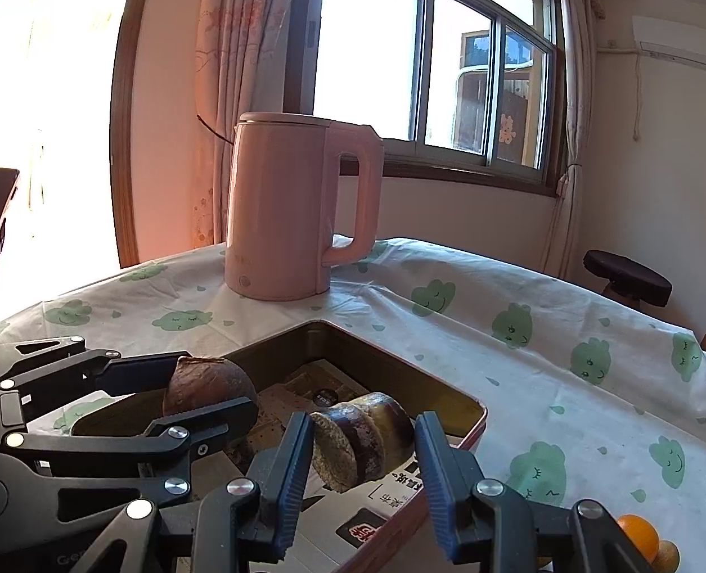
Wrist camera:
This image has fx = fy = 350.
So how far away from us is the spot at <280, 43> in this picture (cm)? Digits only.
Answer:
87.6
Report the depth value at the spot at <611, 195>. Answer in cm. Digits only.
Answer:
181.0
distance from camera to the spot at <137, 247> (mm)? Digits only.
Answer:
921
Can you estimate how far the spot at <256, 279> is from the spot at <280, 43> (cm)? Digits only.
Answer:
91.6
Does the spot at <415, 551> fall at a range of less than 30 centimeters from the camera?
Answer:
yes
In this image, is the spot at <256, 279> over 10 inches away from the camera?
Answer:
yes
